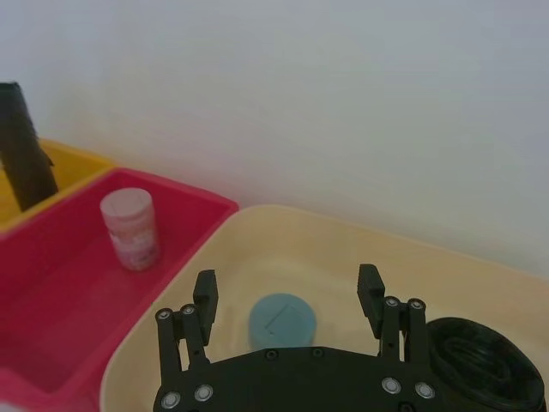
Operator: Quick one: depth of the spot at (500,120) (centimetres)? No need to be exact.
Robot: 27 centimetres
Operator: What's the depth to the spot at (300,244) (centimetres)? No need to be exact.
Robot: 37 centimetres
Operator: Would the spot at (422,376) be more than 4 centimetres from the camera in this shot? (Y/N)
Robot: Y
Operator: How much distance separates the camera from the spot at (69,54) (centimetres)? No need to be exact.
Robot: 43 centimetres
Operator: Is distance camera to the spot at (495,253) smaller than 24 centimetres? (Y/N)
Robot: N
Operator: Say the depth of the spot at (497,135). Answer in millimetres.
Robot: 279 millimetres
